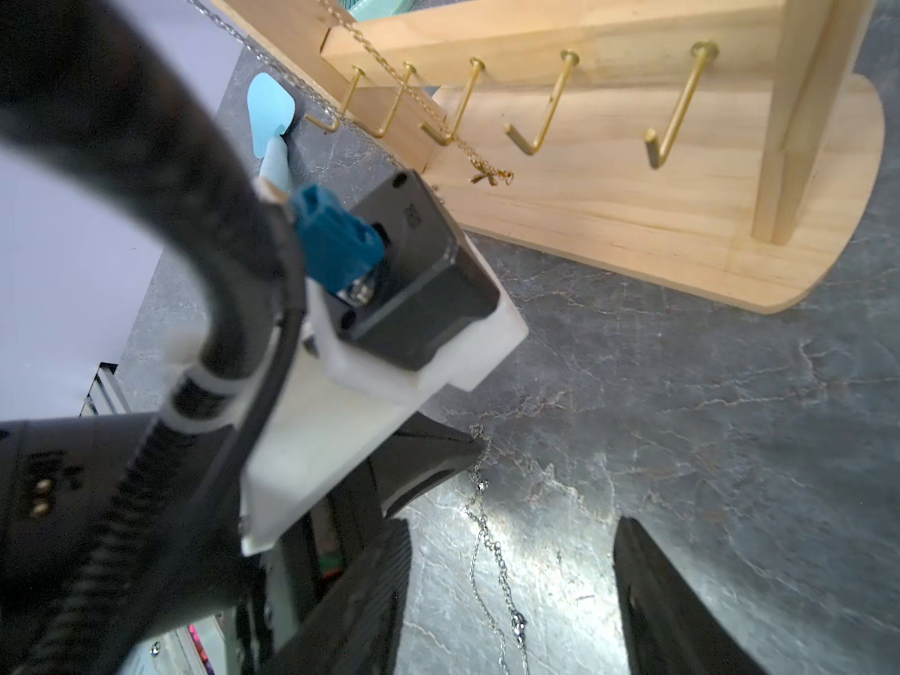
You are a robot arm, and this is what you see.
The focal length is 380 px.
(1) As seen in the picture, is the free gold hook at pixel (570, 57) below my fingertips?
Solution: No.
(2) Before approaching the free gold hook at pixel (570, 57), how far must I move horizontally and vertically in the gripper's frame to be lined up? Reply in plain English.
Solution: The sideways and vertical offset from the gripper's axis to the free gold hook at pixel (570, 57) is 1.8 cm to the right and 10.5 cm up.
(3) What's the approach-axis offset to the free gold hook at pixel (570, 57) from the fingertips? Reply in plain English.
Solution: The approach depth from the fingertips to the free gold hook at pixel (570, 57) is about 7.5 cm.
